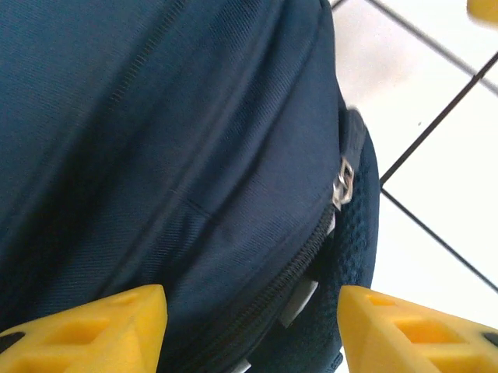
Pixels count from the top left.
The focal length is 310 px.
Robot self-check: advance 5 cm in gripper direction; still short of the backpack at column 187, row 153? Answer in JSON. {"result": false}
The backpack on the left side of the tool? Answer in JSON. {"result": true}
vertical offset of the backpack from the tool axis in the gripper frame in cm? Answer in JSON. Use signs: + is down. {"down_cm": -3.9}
